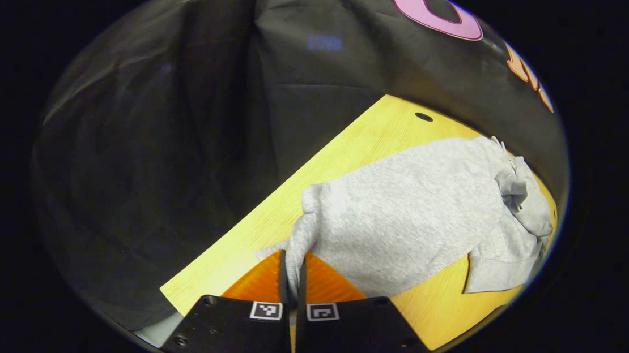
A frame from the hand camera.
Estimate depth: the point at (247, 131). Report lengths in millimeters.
Its depth is about 549 mm.

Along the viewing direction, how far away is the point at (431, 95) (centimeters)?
43 cm.

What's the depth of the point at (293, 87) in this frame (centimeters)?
I'd estimate 52 cm.

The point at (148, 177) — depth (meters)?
It's roughly 0.23 m from the lens.

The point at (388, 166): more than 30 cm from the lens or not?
no

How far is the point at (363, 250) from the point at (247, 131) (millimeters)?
Around 541 mm, point to point.

